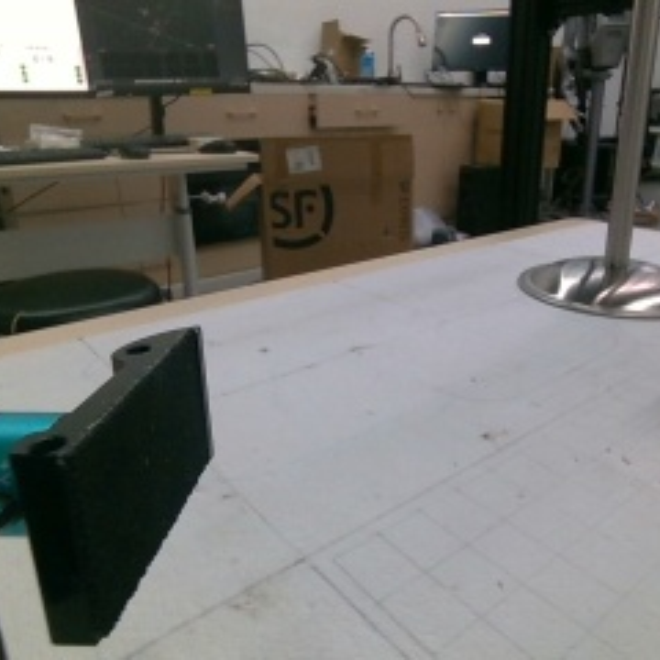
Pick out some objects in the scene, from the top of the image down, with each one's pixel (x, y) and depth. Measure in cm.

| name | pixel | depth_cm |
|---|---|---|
| computer monitor | [477, 39] | 343.0 |
| computer monitor | [133, 48] | 163.3 |
| cardboard box | [345, 50] | 308.0 |
| cardboard box | [490, 111] | 331.1 |
| black keyboard | [138, 141] | 173.6 |
| black computer tower | [479, 199] | 319.9 |
| cardboard box | [325, 202] | 195.4 |

